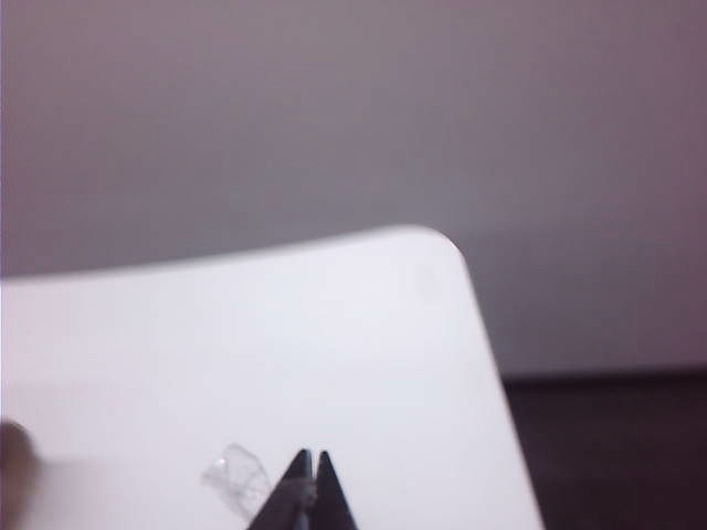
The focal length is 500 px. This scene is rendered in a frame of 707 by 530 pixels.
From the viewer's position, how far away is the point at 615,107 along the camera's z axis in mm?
699

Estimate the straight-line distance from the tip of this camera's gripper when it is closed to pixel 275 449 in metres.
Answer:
0.251

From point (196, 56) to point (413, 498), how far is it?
1.955 feet

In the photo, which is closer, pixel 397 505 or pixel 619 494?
pixel 397 505

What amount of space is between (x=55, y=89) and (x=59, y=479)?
0.562 m

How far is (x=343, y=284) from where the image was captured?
45.1 centimetres

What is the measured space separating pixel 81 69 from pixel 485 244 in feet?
2.144

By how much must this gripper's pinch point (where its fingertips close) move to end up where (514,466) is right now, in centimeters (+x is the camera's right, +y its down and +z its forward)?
(10.1, 8.5, 20.7)

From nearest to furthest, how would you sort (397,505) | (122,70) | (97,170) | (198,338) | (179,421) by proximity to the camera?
(397,505) → (179,421) → (198,338) → (122,70) → (97,170)

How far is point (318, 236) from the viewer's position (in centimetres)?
85.0

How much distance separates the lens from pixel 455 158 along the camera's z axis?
2.461ft

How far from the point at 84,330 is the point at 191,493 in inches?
8.01

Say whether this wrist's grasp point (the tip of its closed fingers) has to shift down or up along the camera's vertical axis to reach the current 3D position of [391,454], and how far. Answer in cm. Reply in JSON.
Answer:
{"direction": "down", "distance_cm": 8.3}

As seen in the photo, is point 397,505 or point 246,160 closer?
point 397,505

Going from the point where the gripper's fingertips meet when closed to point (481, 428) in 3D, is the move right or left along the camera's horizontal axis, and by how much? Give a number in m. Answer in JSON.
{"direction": "right", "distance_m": 0.087}

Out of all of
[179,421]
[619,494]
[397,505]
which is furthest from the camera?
[619,494]

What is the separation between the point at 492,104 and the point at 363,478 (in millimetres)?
554

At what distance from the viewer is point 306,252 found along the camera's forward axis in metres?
0.493

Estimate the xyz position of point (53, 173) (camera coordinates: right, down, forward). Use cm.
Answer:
(-46.6, -13.6, 76.8)

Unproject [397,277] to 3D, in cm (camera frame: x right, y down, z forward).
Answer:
(3.3, 1.3, 45.0)

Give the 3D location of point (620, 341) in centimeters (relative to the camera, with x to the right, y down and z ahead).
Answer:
(52.2, 15.7, 101.2)

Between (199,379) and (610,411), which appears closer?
(199,379)

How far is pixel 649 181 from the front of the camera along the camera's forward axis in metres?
0.774

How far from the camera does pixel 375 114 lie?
0.706 m

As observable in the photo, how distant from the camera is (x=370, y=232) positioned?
0.840 metres

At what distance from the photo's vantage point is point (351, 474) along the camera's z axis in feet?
1.014

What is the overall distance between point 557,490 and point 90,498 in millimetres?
897
